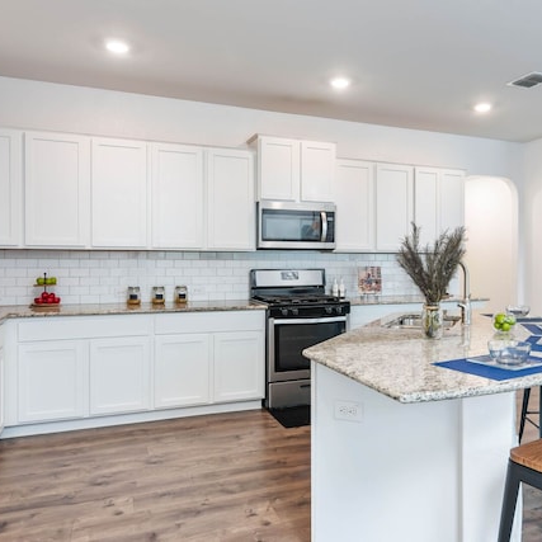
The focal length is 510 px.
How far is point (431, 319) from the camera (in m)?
2.535
